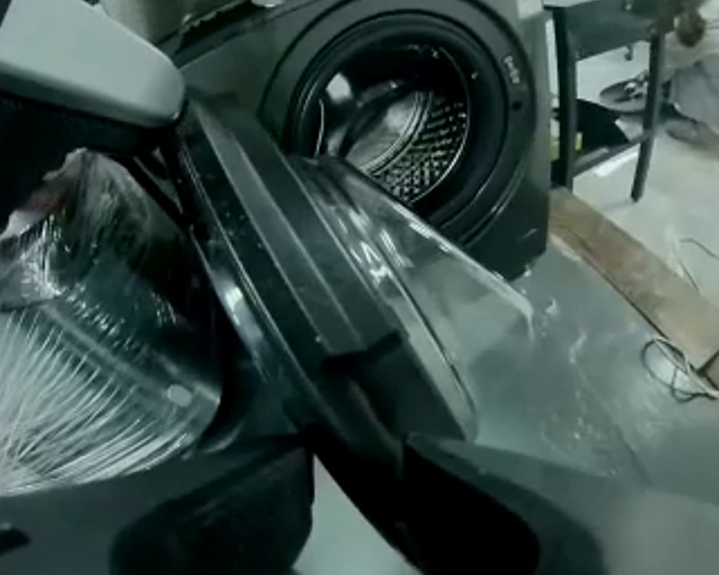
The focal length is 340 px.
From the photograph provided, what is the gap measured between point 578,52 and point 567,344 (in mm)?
721

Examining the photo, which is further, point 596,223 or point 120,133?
point 596,223

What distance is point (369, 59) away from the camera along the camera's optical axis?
1.412ft

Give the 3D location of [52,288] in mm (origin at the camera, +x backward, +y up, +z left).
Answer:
(-378, -6, 428)

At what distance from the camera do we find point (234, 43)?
341mm

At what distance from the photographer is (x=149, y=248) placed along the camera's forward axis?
1.897 ft

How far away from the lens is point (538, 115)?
0.526 metres

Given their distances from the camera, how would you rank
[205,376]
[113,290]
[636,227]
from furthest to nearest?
[636,227] > [205,376] > [113,290]

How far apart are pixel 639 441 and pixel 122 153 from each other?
0.818 m

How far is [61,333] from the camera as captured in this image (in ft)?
1.297

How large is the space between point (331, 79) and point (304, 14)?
0.093 meters

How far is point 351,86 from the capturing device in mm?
481

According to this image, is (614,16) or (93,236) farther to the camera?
(614,16)

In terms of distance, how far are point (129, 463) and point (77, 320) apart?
0.279 m

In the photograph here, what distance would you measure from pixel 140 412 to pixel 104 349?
0.123 metres

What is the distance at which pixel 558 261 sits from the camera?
0.817 m

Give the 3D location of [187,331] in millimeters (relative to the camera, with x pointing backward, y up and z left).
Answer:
(-593, -84, 321)

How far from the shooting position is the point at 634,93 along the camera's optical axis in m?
1.488

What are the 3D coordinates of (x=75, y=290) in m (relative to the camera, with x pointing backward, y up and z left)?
(-0.407, -0.008, 0.411)

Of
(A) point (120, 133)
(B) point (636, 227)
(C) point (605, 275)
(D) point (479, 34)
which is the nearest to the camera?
(A) point (120, 133)

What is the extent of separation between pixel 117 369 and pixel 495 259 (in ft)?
2.526

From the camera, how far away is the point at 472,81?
0.500 m

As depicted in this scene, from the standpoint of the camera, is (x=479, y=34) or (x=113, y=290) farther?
(x=113, y=290)
